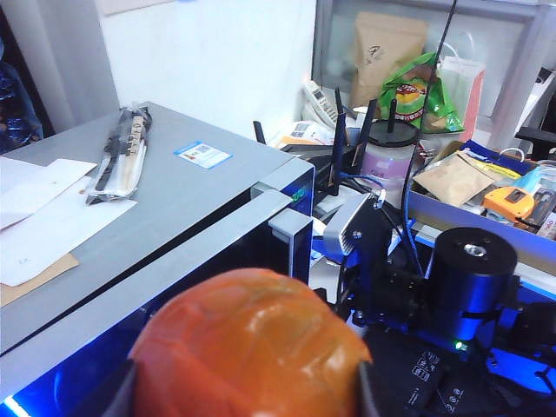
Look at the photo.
farther of the point at (168, 368) and the point at (273, 241):
the point at (273, 241)
the point at (299, 81) depth estimate:
110 cm
direct distance the point at (248, 50)–the point at (518, 197):
65 cm
the point at (248, 50) rearward offset from the point at (526, 262):
17 cm
closest between the point at (191, 360) and the point at (518, 197):
the point at (191, 360)
